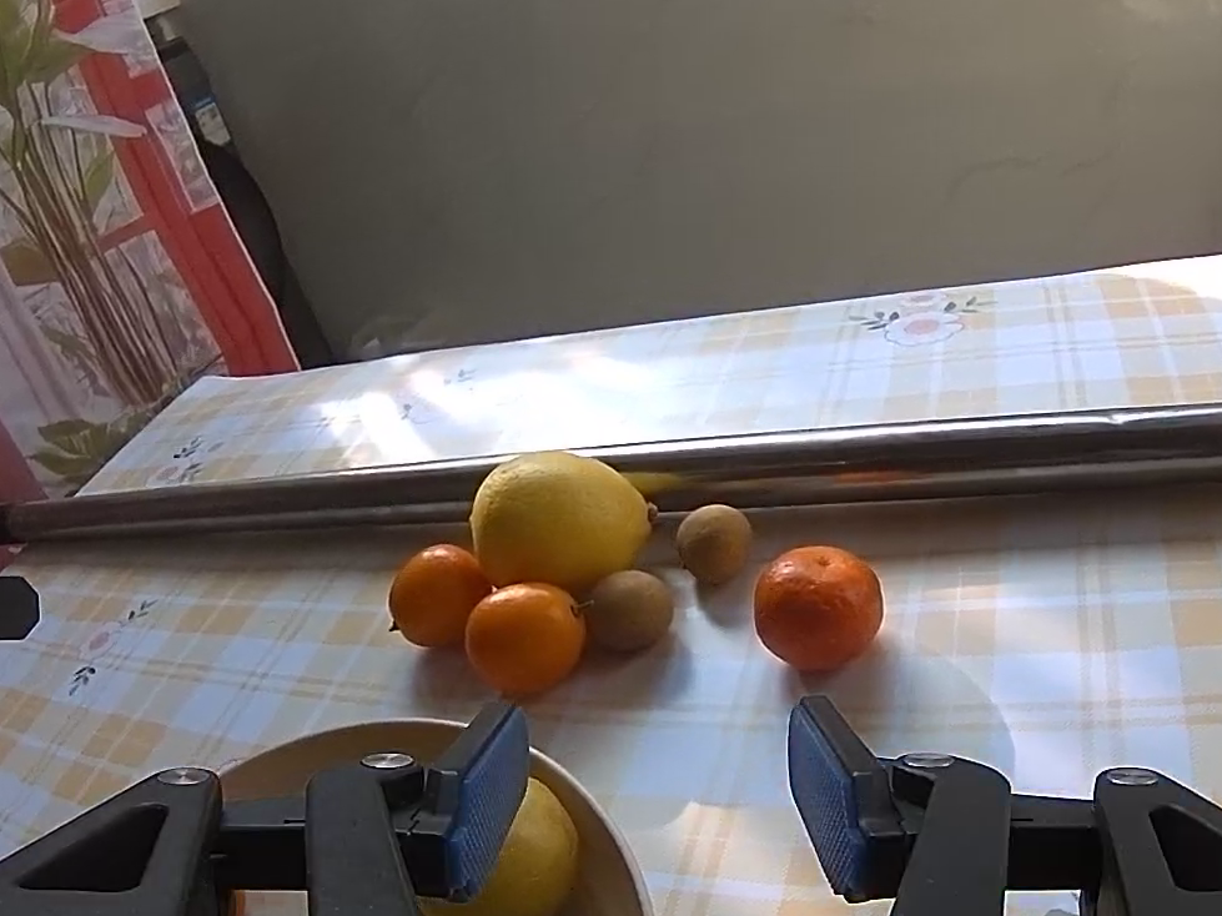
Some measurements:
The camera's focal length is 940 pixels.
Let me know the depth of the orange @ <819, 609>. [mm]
Approximately 268 millimetres
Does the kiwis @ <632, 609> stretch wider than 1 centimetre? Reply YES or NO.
YES
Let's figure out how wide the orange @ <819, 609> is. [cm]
Approximately 4.0 centimetres
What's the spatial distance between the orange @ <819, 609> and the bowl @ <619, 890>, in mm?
Approximately 100 millimetres
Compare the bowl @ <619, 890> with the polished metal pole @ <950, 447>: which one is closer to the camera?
The bowl
